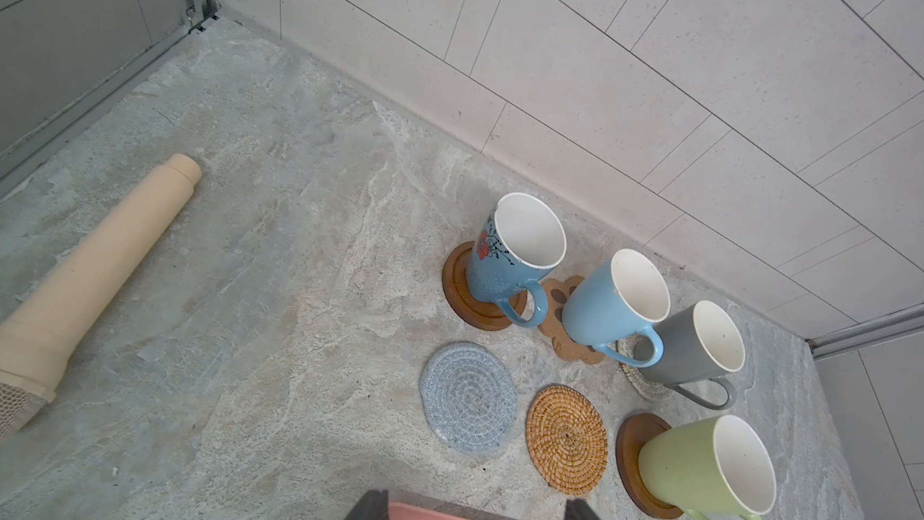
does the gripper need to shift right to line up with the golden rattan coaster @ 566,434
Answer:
yes
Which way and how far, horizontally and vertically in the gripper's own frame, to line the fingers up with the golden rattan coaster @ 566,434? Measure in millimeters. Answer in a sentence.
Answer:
In the tool frame, pointing the fingers straight at the golden rattan coaster @ 566,434 calls for a shift of 104mm right and 217mm down.
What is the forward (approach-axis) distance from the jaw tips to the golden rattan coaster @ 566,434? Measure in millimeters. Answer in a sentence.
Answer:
Measured along the approach axis, the fingertips are short of the golden rattan coaster @ 566,434 by 236mm.
